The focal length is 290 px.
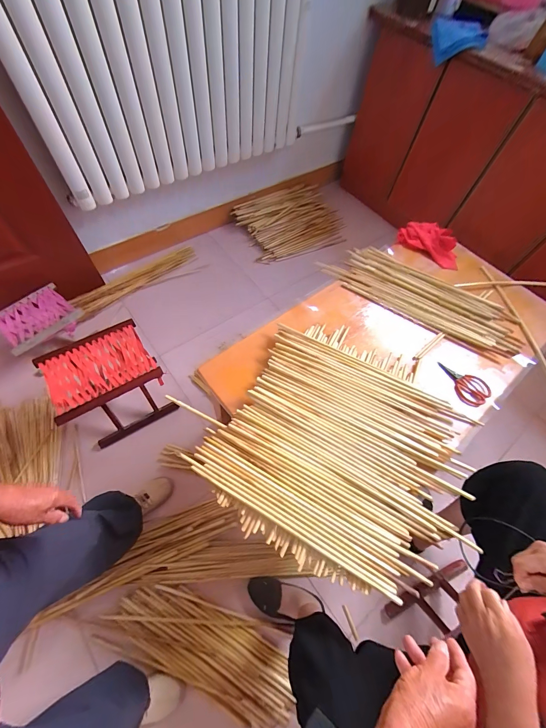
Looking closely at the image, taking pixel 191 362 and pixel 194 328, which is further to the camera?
pixel 194 328

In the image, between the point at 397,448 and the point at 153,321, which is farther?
the point at 153,321

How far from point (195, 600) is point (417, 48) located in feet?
6.075

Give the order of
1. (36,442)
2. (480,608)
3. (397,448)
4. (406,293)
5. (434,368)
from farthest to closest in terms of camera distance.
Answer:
(36,442) → (406,293) → (434,368) → (397,448) → (480,608)

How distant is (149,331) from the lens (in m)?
1.344

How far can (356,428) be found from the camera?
71.3cm

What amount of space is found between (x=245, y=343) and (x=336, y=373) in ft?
0.861

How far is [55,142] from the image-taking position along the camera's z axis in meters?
0.992

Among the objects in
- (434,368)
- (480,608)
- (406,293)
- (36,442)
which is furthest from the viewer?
(36,442)

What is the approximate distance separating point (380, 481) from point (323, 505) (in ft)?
0.462

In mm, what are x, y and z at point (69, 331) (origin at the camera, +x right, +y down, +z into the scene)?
(-802, -128, 1157)

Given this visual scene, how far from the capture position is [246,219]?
159.0 cm

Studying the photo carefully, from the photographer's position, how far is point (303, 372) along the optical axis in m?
0.764

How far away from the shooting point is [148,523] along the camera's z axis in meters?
0.948

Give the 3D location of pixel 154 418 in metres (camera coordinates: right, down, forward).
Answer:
(-0.446, 0.206, 1.106)

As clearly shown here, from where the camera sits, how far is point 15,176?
0.997 meters

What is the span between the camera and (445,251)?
97.6cm

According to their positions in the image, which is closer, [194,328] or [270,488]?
[270,488]

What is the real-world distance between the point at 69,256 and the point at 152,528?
111.2cm

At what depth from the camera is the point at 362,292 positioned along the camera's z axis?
0.920 m

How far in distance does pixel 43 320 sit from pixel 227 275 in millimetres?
794

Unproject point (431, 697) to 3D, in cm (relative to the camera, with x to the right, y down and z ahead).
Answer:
(15.3, 32.3, 28.4)

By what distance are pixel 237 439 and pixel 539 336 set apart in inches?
36.46
